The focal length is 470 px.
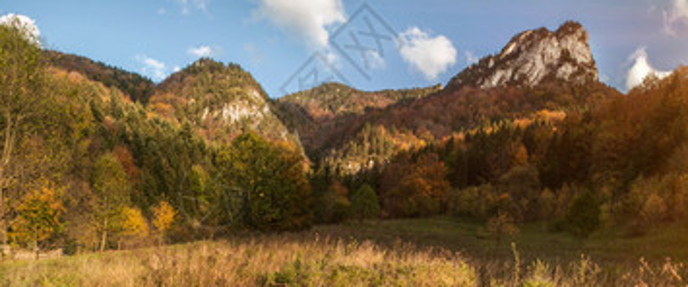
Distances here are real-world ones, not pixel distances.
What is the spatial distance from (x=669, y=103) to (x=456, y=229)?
37028 millimetres

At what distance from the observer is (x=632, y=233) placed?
134 feet

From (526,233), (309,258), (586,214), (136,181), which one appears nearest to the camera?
(309,258)

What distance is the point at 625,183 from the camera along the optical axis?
61.2 m

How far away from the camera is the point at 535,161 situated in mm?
83513

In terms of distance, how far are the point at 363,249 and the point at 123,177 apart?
36940 millimetres

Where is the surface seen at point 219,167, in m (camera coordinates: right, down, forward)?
(-12.33, 2.26, 44.20)

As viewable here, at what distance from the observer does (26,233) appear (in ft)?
76.3

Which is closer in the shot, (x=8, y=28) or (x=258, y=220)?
(x=8, y=28)

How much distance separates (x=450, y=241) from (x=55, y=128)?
2695 centimetres

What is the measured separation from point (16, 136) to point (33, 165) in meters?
1.68

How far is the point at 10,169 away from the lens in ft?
57.9

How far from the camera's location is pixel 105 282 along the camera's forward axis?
9.32 meters

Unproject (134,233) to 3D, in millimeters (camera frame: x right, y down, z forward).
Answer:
(-19023, 7994, 40449)

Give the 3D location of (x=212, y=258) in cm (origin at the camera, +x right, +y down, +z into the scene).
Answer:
(-338, 284, 1151)

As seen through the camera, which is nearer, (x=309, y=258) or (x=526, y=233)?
(x=309, y=258)

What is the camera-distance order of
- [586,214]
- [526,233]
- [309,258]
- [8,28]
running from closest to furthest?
[309,258], [8,28], [586,214], [526,233]

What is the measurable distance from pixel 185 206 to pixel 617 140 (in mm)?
61459

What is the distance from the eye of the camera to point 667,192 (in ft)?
144

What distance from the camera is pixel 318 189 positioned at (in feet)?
236

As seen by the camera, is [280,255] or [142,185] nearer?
[280,255]

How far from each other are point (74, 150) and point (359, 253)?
14.6 meters

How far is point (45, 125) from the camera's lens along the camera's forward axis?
60.3 feet
